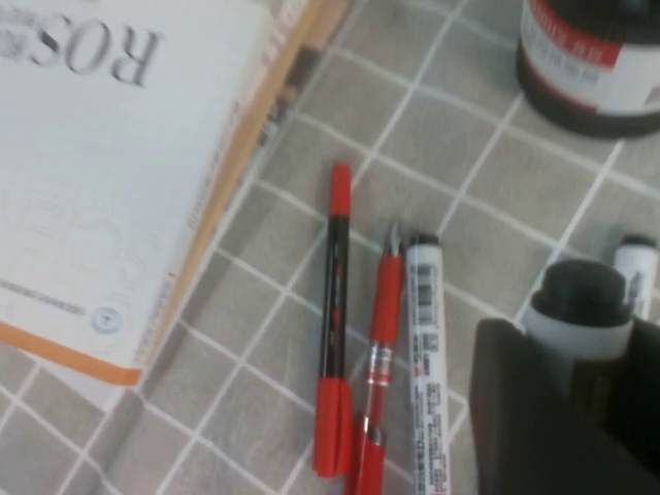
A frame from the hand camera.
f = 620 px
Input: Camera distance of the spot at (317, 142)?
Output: It's 31.4 centimetres away.
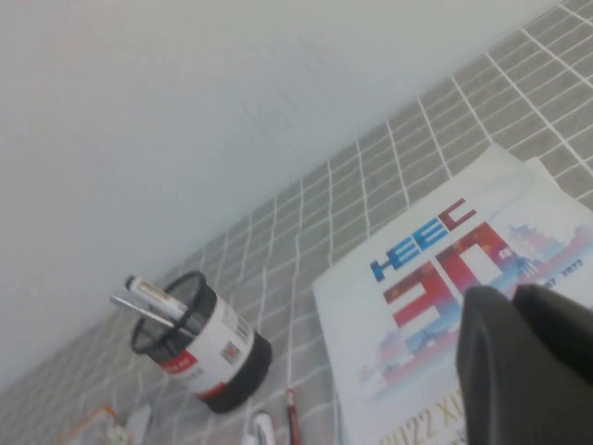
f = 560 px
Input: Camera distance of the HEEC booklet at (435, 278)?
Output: It's 41.1 centimetres away.
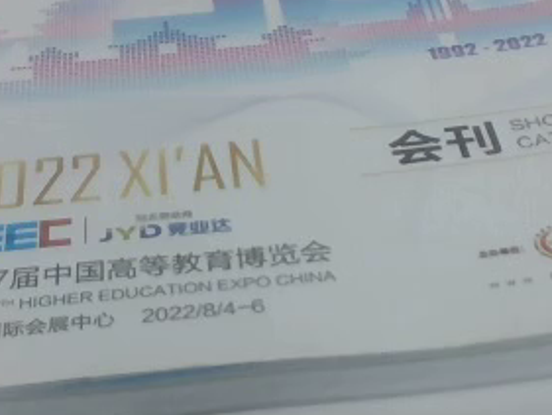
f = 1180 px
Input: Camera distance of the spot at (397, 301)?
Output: It's 27.0 centimetres away.
